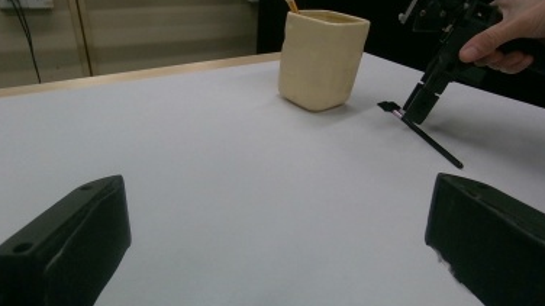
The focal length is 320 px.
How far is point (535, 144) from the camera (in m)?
0.39
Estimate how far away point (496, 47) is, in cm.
31.5
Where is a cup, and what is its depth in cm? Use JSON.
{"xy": [326, 34], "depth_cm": 35.3}
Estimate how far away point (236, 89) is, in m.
0.46
